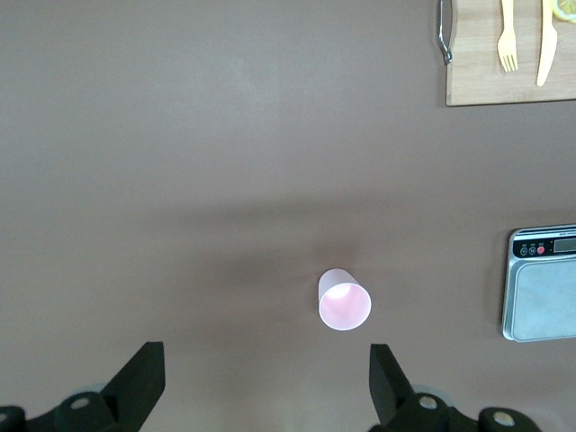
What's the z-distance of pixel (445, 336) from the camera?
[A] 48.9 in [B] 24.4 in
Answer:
B
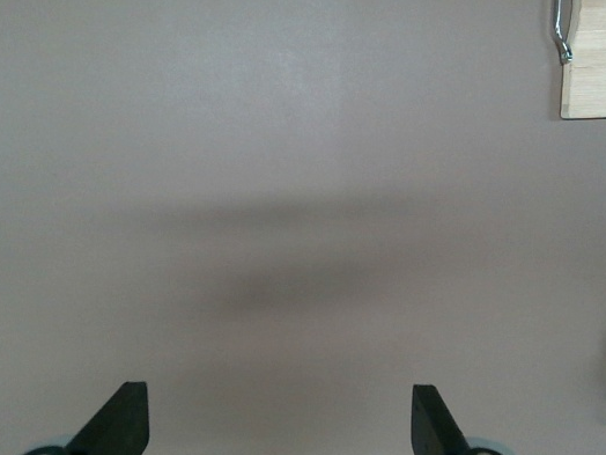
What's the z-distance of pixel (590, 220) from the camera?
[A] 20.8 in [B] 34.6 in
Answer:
A
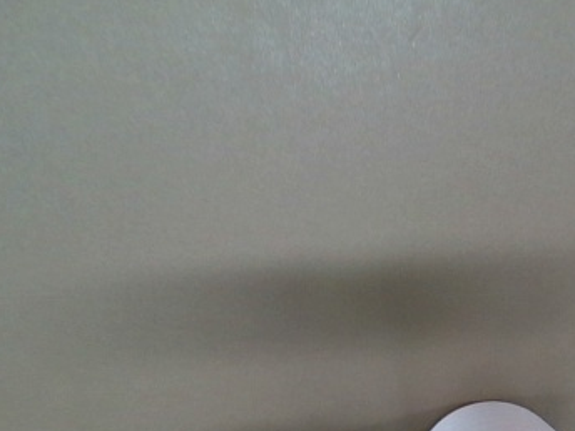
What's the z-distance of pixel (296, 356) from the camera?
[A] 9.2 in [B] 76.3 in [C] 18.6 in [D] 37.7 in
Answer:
A
